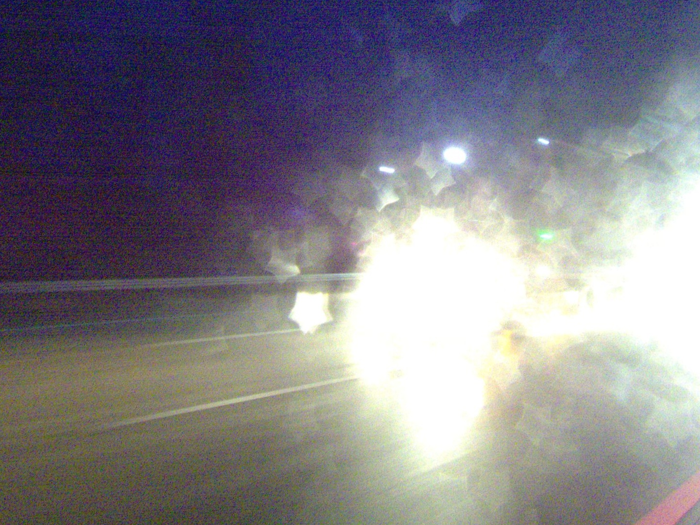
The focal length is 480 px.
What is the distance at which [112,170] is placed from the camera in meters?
48.7

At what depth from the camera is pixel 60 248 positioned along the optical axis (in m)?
32.4

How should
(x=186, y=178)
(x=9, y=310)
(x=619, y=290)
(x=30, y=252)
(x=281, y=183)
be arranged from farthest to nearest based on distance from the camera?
(x=281, y=183) > (x=186, y=178) > (x=30, y=252) > (x=9, y=310) > (x=619, y=290)

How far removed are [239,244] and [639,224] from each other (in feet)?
186

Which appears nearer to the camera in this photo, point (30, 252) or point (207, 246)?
point (30, 252)

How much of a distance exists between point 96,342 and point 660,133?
66.3 m

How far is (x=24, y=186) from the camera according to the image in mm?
40815

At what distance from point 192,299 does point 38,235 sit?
1725 cm

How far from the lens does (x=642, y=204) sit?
1297 cm

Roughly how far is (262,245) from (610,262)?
37489mm

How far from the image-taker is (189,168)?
54715 mm

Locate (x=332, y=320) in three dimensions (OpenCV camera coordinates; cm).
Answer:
(-40, 129, 1119)

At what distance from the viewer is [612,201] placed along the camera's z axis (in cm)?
1188

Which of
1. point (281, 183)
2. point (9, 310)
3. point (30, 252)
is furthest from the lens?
point (281, 183)

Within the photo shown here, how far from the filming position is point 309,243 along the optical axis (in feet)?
166

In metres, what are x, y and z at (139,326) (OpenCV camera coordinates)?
(-4.31, 1.26, 10.21)

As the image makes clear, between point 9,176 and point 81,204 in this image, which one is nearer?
point 9,176

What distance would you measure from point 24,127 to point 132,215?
584 inches

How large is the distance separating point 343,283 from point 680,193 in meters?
12.6

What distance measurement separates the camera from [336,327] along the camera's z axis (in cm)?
1047

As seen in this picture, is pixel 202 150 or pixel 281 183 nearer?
pixel 202 150

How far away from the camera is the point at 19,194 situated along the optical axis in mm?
40579

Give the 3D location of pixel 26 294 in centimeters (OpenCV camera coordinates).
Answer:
(-894, 84, 1387)
